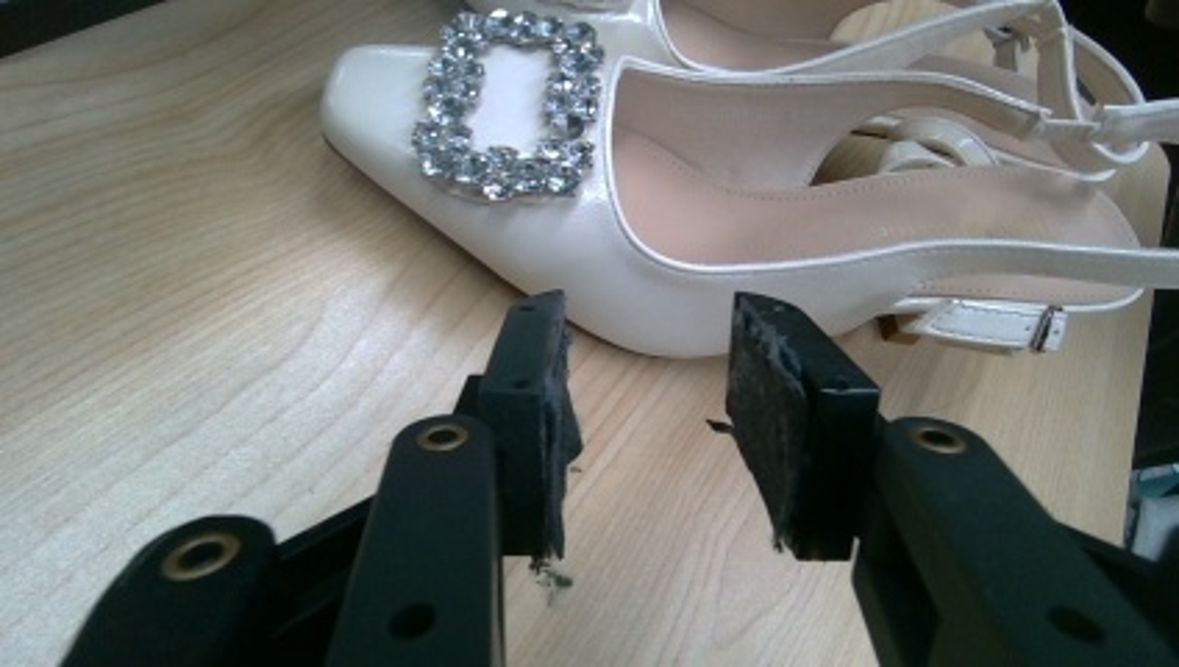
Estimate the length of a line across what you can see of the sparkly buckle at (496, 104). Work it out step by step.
Actual size ≈ 4.0 cm
Edge pixels: (427, 98), (596, 115)
Size in pixels = √((596 - 427)² + (115 - 98)²) = 170 px
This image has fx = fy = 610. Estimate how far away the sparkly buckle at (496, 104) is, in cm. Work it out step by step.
Depth = focal length · actual size / size in pixels = 610 · 4.0 / 170 = 14.4 cm
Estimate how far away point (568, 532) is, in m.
0.151
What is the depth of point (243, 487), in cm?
12.8
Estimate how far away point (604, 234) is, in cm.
14.5
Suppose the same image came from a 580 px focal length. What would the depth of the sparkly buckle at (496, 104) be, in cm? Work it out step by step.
Depth = focal length · actual size / size in pixels = 580 · 4.0 / 170 = 13.6 cm
